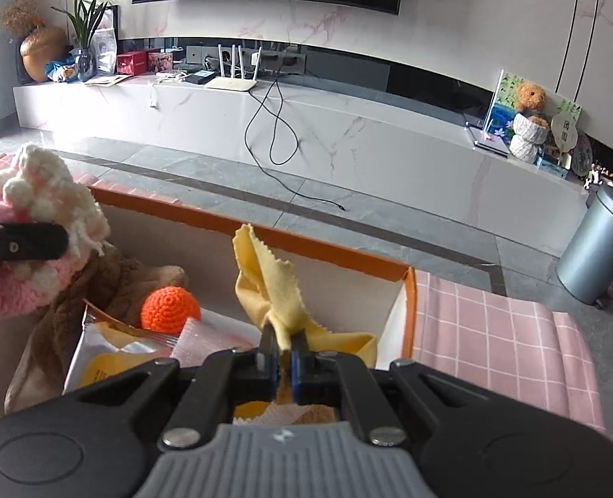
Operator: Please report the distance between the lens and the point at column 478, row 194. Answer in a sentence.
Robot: From the viewpoint of this photo, the point at column 478, row 194 is 1177 mm away.
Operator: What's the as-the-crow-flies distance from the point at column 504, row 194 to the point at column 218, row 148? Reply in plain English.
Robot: Straight-line distance, the point at column 504, row 194 to the point at column 218, row 148: 1155 mm.
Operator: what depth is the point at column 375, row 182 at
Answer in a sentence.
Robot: The depth of the point at column 375, row 182 is 1291 mm.
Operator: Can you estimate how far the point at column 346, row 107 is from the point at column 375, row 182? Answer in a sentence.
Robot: From the point at column 375, row 182 to the point at column 346, row 107 it is 303 mm.
